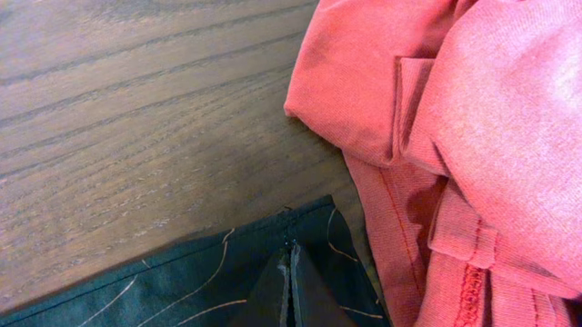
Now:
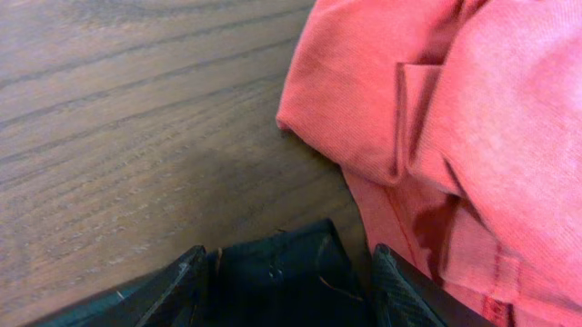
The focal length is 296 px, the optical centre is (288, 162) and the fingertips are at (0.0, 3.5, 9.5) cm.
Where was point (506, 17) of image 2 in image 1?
[492, 16]
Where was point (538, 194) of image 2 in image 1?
[513, 174]
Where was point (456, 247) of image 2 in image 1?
[442, 221]
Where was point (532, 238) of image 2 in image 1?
[506, 211]
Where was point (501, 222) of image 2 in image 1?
[480, 197]
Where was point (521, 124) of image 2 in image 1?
[501, 113]
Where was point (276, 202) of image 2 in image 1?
[284, 182]
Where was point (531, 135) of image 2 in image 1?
[510, 122]
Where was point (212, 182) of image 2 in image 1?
[225, 164]
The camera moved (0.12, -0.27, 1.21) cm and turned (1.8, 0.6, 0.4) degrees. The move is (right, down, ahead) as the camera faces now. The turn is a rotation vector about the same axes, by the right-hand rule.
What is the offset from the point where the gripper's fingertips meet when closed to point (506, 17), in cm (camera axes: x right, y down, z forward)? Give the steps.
In image 1: (492, 16)
Lens distortion: small
With the camera's turn undone = (492, 16) rotated by (-1.8, -0.6, -0.4) degrees = (484, 27)
Shift in x = 484 - 506 = -22 px
Pixels from centre = 484 - 288 = 196 px
Depth = (focal length × move right - pixels from centre × move ahead) / shift = (296 × 0.12 - 196 × 1.21) / (-22) = (35.52 - 237.16) / (-22) = -201.64 / (-22) = 9.2 cm
Right of the camera = (x - centre x) × depth / focal length = (506 - 288) × 9.2 / 296 = 6.8 cm
Down from the camera = (y - centre y) × depth / focal length = (17 - 162) × 9.2 / 296 = -4.5 cm
Offset = (right, down, depth) - fingertips = (6.8, -4.5, 9.2) - (0.0, 3.5, 9.5) = (6.8, -8.0, -0.3) cm
Between the fingers? no
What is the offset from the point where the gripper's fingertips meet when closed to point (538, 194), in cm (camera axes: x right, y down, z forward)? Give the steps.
In image 1: (513, 174)
Lens distortion: small
With the camera's turn undone = (513, 174) rotated by (-1.8, -0.6, -0.4) degrees = (509, 182)
Shift in x = 509 - 538 = -29 px
Pixels from centre = 509 - 288 = 221 px
Depth = (focal length × move right - pixels from centre × move ahead) / shift = (296 × 0.12 - 221 × 1.21) / (-29) = (35.52 - 267.41) / (-29) = -231.89 / (-29) = 8.0 cm
Right of the camera = (x - centre x) × depth / focal length = (538 - 288) × 8.0 / 296 = 6.8 cm
Down from the camera = (y - centre y) × depth / focal length = (194 - 162) × 8.0 / 296 = 0.9 cm
Offset = (right, down, depth) - fingertips = (6.8, 0.9, 8.0) - (0.0, 3.5, 9.5) = (6.8, -2.6, -1.5) cm
Between the fingers? no
